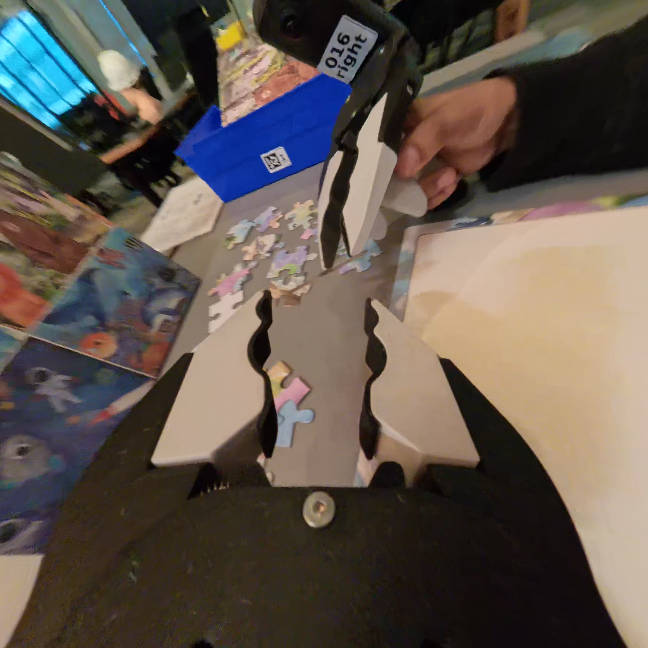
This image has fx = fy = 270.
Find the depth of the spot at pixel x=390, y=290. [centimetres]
roughly 23.7 cm
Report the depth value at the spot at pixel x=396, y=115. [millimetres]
roughly 153 mm
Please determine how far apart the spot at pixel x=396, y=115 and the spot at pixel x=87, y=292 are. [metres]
roughly 0.321 m
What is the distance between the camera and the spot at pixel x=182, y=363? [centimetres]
roughly 8.9 cm
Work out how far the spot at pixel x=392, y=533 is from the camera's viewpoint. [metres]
roughly 0.047 m
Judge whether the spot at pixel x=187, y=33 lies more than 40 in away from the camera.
yes
